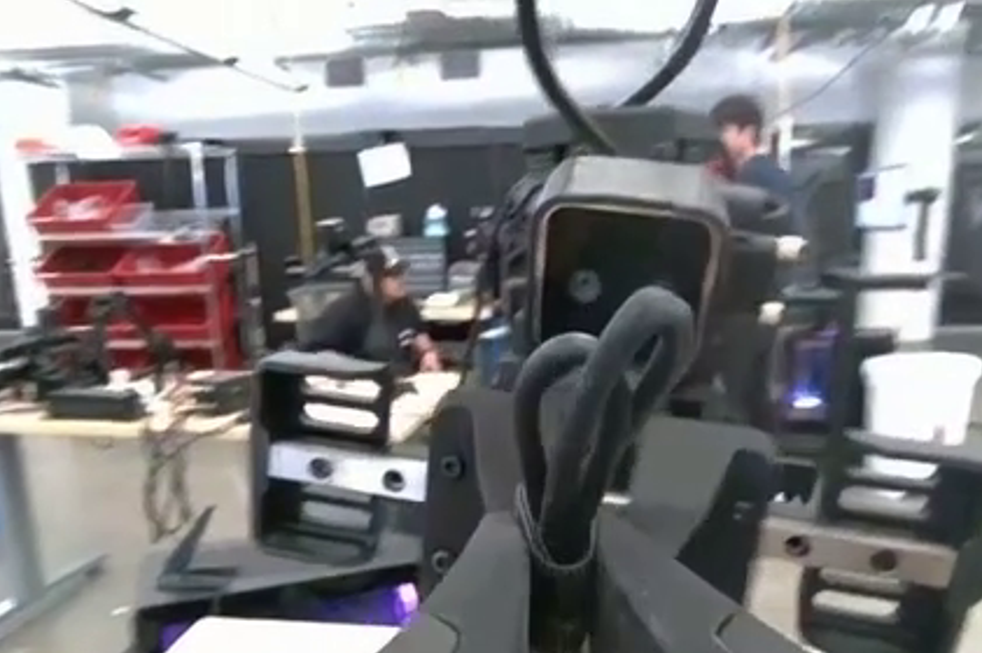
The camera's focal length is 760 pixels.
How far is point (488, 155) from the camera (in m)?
4.56
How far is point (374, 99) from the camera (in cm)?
463.0
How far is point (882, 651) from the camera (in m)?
0.19
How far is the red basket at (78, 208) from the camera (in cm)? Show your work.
Actual size ≈ 54.1 cm
Edges: (33, 209), (124, 205)
Size in the image = √((124 - 33)² + (209 - 205)²) = 91 px
Depth = focal length × actual size / size in the image = 760 × 54.1 / 91 = 451.8 cm
